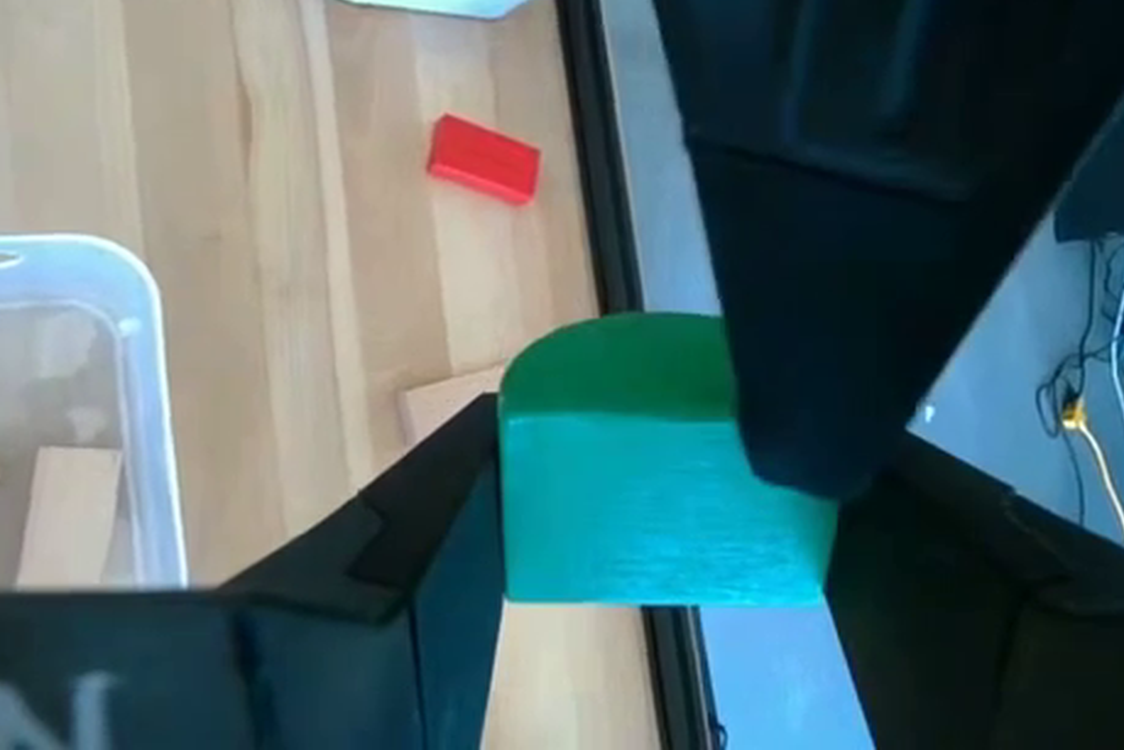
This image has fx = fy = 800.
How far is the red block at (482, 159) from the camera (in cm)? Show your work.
Actual size: about 6.3 cm
Edges: (431, 141), (538, 179)
Size in pixels = sqrt((538 - 431)^2 + (179 - 141)^2) = 114 px
Depth = focal length * actual size / size in pixels = 800 * 6.3 / 114 = 44.2 cm
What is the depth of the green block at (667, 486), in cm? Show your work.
Actual size: about 3.5 cm
Edges: (667, 314), (667, 604)
Size in pixels = 604 - 314 = 290 px
Depth = focal length * actual size / size in pixels = 800 * 3.5 / 290 = 9.7 cm
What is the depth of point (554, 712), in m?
0.426
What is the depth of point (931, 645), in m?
0.068
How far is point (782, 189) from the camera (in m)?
0.062
